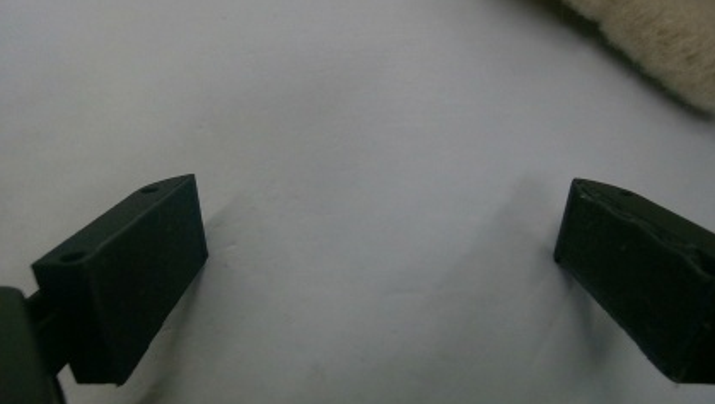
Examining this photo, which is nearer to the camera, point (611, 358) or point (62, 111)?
point (611, 358)

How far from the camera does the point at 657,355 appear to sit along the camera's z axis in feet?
0.207

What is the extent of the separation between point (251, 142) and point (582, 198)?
89 mm

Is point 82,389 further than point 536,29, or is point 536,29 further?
point 536,29

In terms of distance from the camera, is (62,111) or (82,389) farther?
(62,111)

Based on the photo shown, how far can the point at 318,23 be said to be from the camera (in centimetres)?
13.4

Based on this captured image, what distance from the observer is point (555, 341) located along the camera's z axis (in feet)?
0.298

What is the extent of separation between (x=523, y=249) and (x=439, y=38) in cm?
8.0

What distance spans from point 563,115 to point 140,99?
0.137m

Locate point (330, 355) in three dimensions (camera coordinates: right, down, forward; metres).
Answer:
(-0.006, 0.036, 0.088)

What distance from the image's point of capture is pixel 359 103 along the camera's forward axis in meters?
0.120

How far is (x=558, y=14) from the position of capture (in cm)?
14.0

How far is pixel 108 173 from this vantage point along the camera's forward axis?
0.106m

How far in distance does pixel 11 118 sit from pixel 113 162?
3.8cm

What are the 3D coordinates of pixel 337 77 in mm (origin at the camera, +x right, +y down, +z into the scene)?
(-7, -42, 124)

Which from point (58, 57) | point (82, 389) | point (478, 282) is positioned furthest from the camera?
point (58, 57)

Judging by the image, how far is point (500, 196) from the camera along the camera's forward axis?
4.22 inches

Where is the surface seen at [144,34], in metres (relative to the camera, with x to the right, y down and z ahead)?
(-0.075, -0.059, 0.129)

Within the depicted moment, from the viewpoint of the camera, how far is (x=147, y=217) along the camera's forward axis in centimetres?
6.8

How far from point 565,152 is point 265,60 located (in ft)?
0.335

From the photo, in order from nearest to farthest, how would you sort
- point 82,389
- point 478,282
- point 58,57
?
point 82,389
point 478,282
point 58,57

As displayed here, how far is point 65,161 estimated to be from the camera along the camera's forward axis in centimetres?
10.7

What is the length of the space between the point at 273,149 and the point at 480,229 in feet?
0.211
